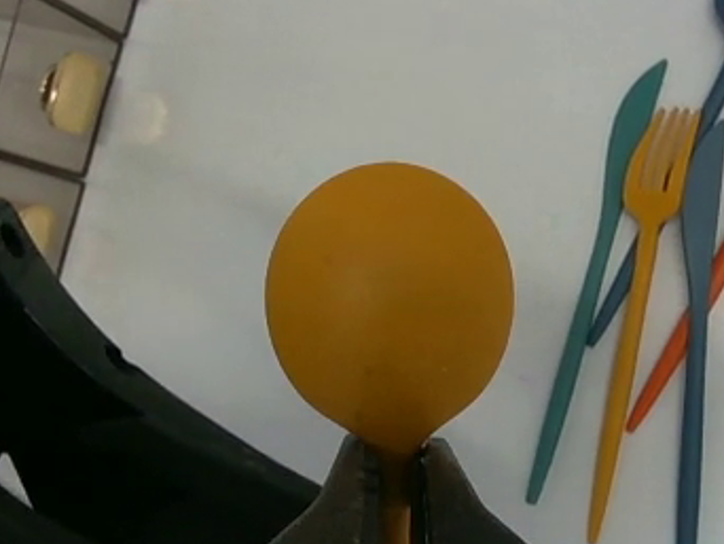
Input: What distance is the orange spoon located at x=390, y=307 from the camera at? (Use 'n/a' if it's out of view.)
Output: The camera is separated from the orange spoon located at x=390, y=307 by 13.2 centimeters.
